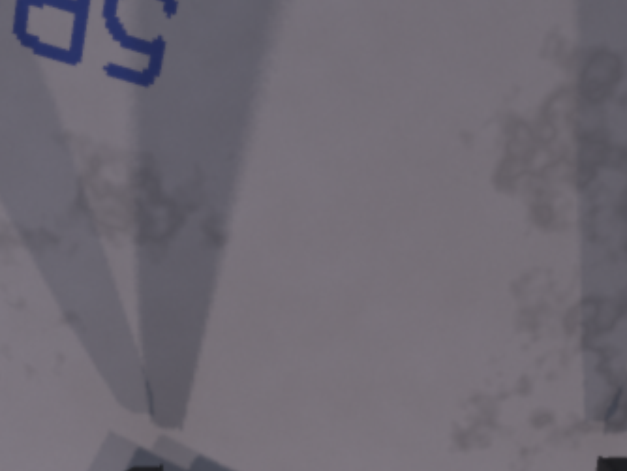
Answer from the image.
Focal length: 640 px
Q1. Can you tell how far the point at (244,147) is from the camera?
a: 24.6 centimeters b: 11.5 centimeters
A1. b

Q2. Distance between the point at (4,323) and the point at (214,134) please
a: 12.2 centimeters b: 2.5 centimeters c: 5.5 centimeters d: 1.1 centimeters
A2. c

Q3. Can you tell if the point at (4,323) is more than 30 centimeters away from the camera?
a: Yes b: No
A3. b

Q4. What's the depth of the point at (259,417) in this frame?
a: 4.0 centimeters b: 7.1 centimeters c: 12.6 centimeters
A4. c

